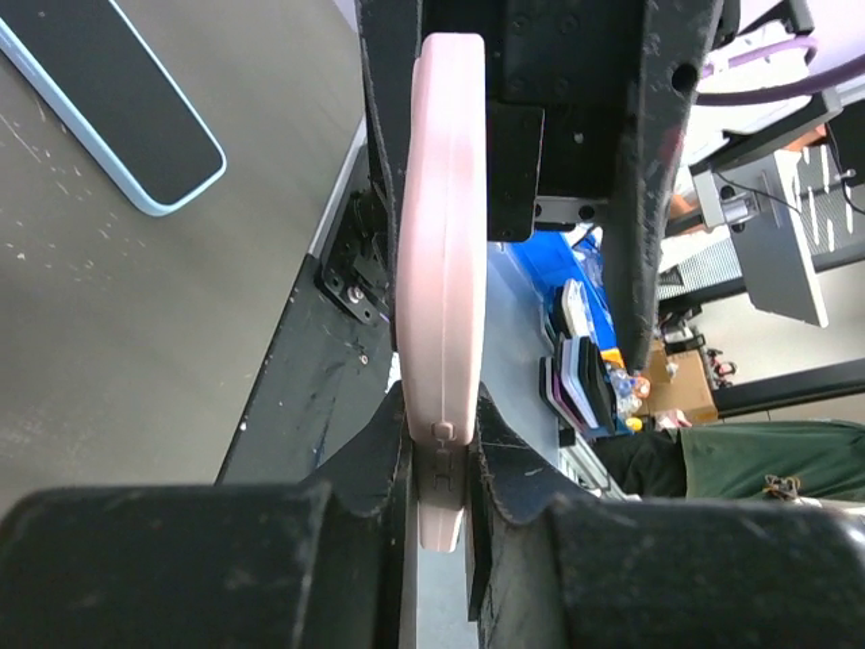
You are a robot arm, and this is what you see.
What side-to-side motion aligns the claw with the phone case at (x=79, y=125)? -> The side-to-side move that centers the gripper on the phone case at (x=79, y=125) is 181 mm left.
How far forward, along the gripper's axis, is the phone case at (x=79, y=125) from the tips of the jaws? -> The forward distance from the fingertips along the approach axis to the phone case at (x=79, y=125) is 160 mm.
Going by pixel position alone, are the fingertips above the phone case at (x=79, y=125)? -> Nope.
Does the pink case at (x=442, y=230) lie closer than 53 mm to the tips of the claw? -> Nope
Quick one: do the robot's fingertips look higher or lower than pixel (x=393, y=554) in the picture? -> The robot's fingertips are higher in the picture.
